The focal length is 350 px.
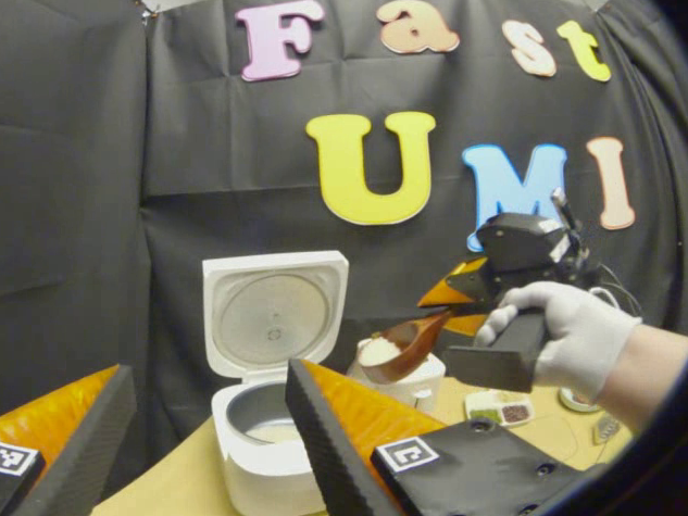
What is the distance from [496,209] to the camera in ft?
2.941

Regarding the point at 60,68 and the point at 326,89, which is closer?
the point at 60,68

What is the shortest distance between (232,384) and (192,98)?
3.305 feet

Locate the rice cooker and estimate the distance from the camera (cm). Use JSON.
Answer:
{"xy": [264, 461], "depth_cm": 37.0}

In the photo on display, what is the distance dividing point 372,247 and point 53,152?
2.776 feet

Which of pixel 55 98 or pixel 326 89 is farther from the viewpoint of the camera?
pixel 326 89

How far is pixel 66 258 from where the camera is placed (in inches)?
23.84

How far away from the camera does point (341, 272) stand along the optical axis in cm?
60.1

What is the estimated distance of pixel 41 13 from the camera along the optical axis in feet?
1.282

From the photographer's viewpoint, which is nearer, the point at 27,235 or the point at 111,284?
the point at 27,235

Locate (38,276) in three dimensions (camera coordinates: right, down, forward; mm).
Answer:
(-628, 69, 522)

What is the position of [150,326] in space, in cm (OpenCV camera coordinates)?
(-57.2, 25.8, 92.9)

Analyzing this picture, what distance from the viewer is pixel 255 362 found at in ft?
2.028

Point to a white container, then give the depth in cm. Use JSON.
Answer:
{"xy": [417, 385], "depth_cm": 60.7}

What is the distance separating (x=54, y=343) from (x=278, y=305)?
0.534 meters

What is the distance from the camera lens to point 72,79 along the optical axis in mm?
558

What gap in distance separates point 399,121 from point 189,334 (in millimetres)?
920

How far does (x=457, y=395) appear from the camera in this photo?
2.525ft

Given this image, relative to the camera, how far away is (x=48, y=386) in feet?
1.735
